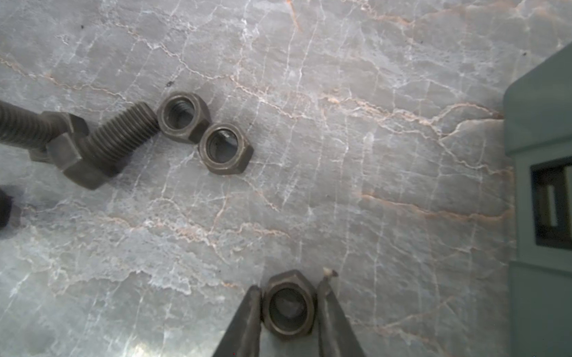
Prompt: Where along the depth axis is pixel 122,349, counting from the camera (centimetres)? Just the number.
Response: 10.6

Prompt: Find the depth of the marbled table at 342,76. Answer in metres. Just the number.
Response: 0.112

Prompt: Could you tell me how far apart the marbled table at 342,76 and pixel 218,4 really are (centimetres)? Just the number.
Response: 7.9

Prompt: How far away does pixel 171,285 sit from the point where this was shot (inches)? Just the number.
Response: 4.2

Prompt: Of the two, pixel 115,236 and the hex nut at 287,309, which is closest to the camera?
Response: hex nut at 287,309

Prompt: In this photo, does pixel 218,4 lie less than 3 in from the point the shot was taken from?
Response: No.

